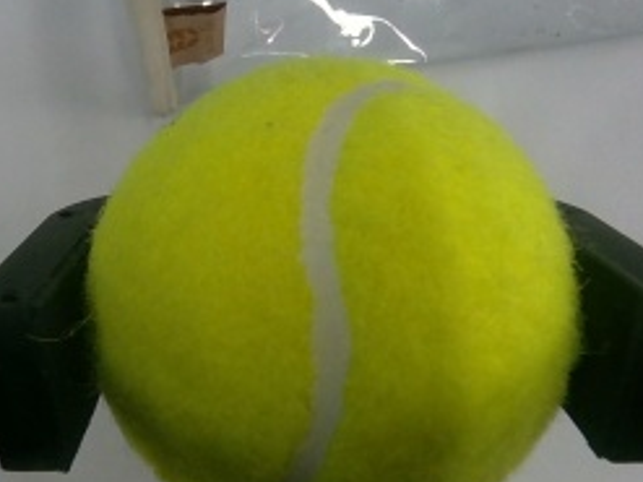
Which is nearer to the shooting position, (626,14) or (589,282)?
(589,282)

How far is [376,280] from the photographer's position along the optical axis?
0.207 ft

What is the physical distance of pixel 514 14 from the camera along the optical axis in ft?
0.672

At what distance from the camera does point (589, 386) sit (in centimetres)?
8.6

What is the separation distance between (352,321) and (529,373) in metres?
0.023

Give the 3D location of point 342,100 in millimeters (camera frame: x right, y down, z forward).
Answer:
(3, -18, 74)

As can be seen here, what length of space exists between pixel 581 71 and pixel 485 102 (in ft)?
0.116

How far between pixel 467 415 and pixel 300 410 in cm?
1.8

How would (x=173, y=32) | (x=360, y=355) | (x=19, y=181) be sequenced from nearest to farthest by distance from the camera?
(x=360, y=355)
(x=173, y=32)
(x=19, y=181)

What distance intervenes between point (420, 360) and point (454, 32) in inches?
6.68

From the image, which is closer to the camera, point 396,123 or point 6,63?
point 396,123

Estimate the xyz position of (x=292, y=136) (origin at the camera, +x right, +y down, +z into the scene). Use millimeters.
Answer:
(-4, -13, 70)

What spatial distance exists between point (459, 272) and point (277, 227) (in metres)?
0.021

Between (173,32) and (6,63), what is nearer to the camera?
(173,32)

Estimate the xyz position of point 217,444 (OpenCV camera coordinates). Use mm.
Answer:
(-12, 23, 63)

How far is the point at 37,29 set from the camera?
0.648 feet

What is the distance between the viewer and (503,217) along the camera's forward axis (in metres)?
0.071

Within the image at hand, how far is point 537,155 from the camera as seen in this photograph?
20.5 cm

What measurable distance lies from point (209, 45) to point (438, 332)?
130 millimetres

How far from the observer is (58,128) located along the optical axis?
0.197m

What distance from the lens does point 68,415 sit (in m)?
0.075

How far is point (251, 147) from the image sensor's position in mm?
70

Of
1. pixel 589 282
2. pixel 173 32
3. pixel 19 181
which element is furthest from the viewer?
pixel 19 181
